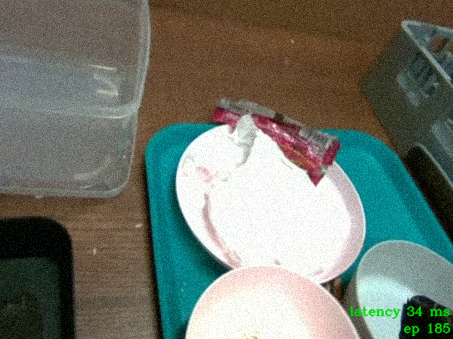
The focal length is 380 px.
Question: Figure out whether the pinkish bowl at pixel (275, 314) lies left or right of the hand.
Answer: right

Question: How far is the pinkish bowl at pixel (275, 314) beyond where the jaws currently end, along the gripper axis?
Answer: 13.7 centimetres

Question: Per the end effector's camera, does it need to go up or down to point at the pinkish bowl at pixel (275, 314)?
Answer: down

